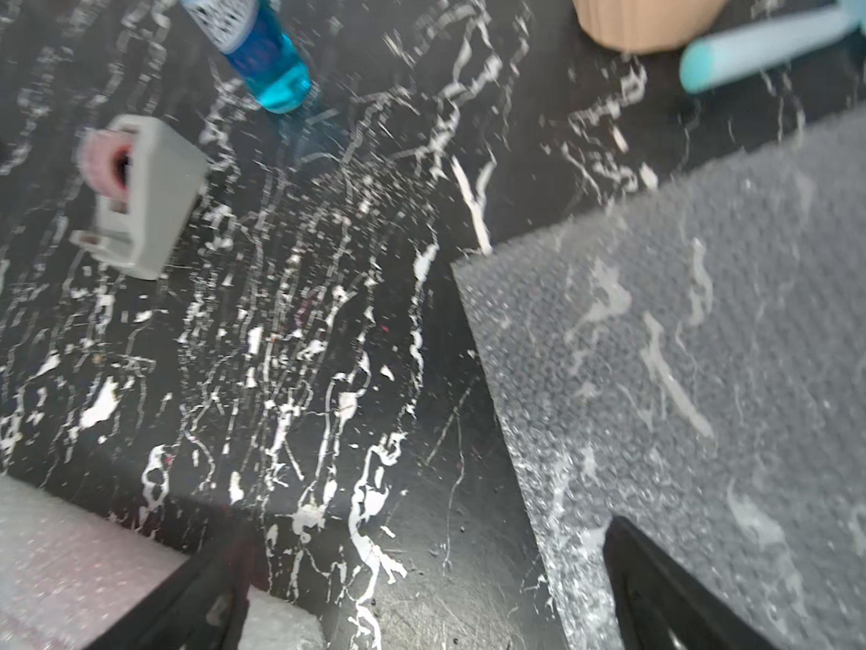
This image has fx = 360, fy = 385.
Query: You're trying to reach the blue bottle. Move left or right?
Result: From the hand's current position, the blue bottle is to the left.
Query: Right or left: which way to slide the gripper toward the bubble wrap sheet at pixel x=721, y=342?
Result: The bubble wrap sheet at pixel x=721, y=342 lies to the gripper's right.
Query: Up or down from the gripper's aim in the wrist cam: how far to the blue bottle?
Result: Viewed through the wrist-mounted camera, the blue bottle is displaced vertically from the gripper's boresight by 152 mm up.
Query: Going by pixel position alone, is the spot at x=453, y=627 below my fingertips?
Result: Yes.
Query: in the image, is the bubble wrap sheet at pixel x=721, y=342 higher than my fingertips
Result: Yes.
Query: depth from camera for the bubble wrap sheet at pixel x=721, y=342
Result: The bubble wrap sheet at pixel x=721, y=342 has a depth from the camera of 215 mm.
